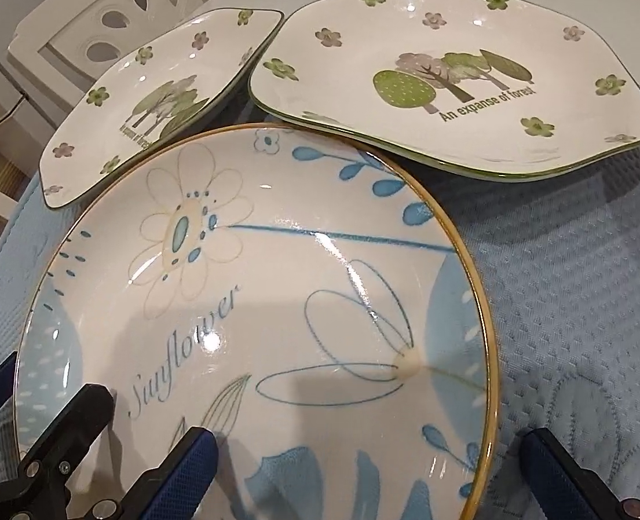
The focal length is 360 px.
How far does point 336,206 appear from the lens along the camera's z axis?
0.13 metres

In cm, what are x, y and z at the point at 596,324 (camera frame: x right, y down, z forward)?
(9.4, 1.8, 9.5)

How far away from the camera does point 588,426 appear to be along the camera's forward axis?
0.08 m

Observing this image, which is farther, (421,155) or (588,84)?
(588,84)

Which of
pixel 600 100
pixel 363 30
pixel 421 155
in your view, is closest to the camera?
pixel 421 155

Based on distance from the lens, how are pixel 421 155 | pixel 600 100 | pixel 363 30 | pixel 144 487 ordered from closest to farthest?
pixel 144 487
pixel 421 155
pixel 600 100
pixel 363 30

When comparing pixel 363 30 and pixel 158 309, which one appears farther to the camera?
pixel 363 30

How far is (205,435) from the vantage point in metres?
0.10

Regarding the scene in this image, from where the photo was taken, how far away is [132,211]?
0.15m

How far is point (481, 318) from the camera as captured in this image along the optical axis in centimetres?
8.0

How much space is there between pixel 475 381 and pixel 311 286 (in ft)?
0.21

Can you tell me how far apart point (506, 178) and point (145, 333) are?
14.0cm

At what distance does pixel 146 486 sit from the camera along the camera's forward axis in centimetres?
6.9

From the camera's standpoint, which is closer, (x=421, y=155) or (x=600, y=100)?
(x=421, y=155)

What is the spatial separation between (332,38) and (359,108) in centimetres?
6.5

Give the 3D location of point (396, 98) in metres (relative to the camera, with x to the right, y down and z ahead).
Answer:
(0.033, -0.078, 0.156)

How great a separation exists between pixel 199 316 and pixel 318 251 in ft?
0.17

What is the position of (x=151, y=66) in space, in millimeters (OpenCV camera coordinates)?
(-142, -167, 243)

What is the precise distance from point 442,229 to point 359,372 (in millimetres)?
49

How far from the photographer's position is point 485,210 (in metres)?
0.12

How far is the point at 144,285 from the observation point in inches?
5.66

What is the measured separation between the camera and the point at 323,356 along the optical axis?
0.358 feet

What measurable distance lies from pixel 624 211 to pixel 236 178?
0.16 m
